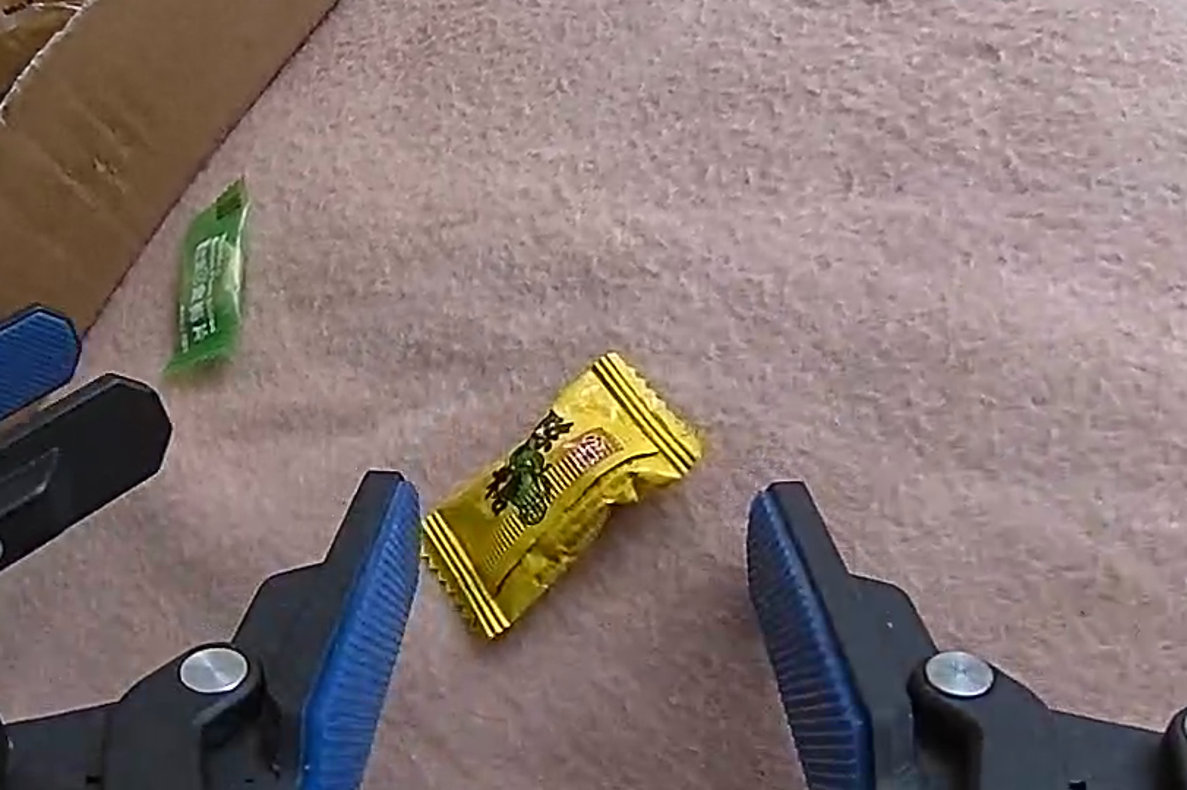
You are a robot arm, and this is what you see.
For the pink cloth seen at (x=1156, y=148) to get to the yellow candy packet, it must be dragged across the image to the left.
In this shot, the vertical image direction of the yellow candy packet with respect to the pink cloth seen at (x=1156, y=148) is down.
